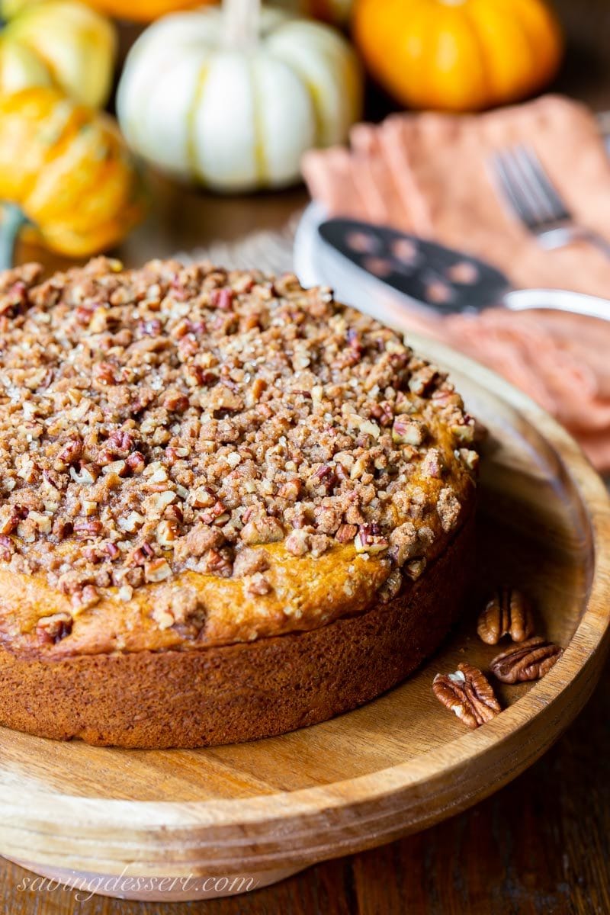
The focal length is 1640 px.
<question>distance from camera to the pecan half near (526,660)?</question>
<answer>Its depth is about 56.7 cm.</answer>
<question>Depth reading at the fork tine near (513,189)?</question>
<answer>Around 83.5 cm.</answer>
<question>What's the distance from my viewpoint to the spot at (337,508)?</question>
<answer>Its depth is about 55.2 cm.</answer>
<question>Let me check the distance from the pecan half near (526,660) to the fork tine near (513,189).</question>
<answer>Just about 34.0 cm.</answer>
<question>Taking 70 cm as the threshold, is the spot at (174,487) beyond it from the camera? (Y/N)</question>
<answer>N</answer>
<question>How far into the scene is the spot at (128,483), counting from the camera?</question>
<answer>Close to 55.6 cm.</answer>
